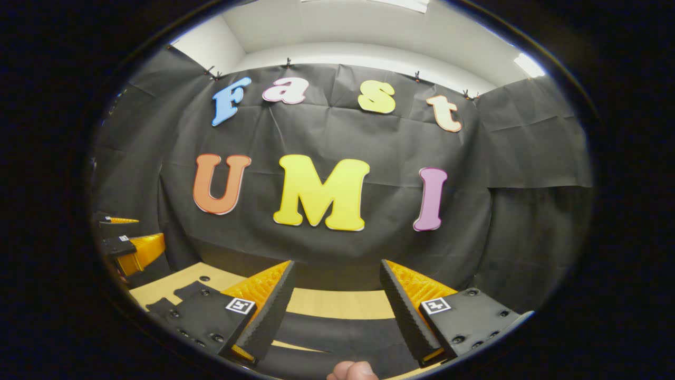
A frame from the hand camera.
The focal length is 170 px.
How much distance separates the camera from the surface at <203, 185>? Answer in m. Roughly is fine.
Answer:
It's 0.59 m away.
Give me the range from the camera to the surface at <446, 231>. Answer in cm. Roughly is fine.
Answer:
I'd estimate 69 cm.
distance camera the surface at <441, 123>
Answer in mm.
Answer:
Roughly 768 mm from the viewpoint.
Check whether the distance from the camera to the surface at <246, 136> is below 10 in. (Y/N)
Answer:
N
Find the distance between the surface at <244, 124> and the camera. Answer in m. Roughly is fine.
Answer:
Roughly 0.66 m.
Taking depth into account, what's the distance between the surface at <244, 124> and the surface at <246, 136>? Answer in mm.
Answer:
Close to 90 mm.
